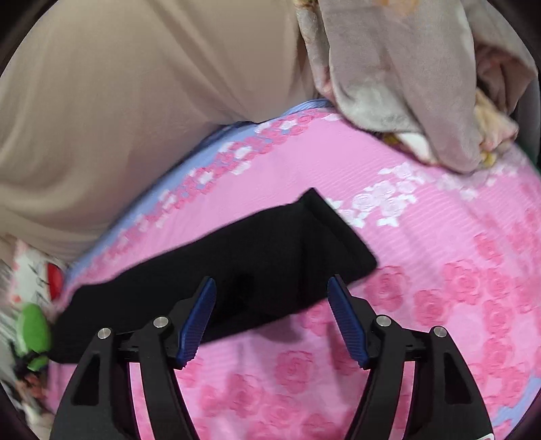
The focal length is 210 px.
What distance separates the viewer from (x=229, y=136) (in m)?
0.473

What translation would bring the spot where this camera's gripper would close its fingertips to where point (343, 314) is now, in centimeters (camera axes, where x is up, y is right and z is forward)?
(-0.5, 3.3, -4.0)

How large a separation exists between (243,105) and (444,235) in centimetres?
43.7

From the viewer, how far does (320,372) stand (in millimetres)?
126

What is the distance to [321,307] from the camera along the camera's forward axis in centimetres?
16.2

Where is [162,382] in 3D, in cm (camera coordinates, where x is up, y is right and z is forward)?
(-4.6, -3.2, 4.3)

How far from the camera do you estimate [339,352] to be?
13.0 centimetres

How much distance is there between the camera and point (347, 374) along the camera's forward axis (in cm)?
11.6

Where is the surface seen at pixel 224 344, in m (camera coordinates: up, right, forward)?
(-0.110, -0.044, 0.171)

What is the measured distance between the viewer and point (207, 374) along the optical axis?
6.13 inches

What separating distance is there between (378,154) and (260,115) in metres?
0.295

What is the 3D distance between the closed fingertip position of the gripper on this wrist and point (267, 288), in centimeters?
6.0

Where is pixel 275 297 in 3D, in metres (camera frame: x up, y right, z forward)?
(-0.063, 0.004, 0.179)

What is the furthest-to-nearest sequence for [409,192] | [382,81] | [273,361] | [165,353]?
[382,81] → [409,192] → [273,361] → [165,353]

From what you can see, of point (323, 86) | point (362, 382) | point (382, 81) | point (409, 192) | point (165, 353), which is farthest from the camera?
point (323, 86)

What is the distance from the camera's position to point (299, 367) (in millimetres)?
135

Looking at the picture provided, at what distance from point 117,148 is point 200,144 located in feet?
0.714

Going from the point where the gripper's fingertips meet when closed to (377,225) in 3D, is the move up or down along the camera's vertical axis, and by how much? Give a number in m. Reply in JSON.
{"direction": "up", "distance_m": 0.038}

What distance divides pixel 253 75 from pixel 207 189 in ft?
0.836

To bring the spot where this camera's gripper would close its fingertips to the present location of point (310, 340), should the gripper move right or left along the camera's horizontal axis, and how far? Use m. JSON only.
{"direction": "right", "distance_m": 0.030}

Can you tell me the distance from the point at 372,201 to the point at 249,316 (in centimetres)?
16.7

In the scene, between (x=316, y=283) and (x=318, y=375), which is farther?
(x=316, y=283)

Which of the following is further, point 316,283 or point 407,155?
point 407,155

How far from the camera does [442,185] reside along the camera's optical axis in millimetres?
171

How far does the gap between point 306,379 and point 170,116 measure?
0.504 metres

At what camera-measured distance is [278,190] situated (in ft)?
0.924

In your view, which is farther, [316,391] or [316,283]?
[316,283]
